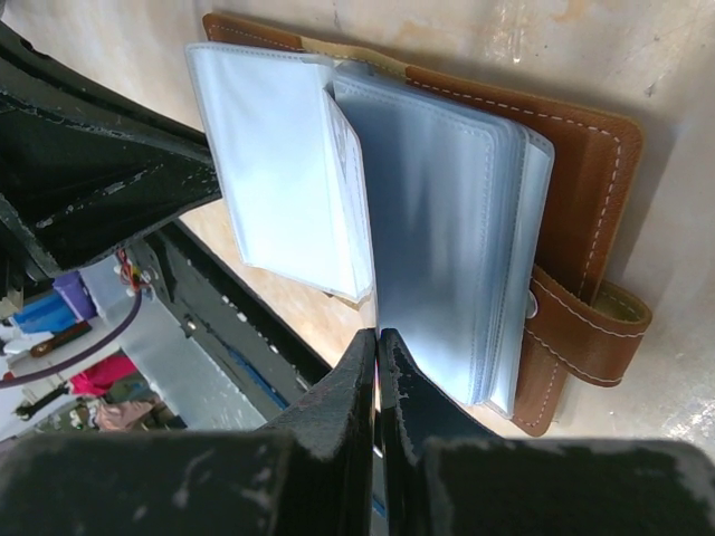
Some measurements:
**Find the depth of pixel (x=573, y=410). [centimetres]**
14.3 cm

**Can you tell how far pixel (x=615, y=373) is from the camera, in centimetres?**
11.1 cm

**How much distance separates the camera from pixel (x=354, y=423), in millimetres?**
80 mm

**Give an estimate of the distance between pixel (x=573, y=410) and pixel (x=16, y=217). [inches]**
7.4 in

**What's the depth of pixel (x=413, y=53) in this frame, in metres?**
0.123 m

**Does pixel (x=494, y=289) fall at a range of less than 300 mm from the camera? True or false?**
true

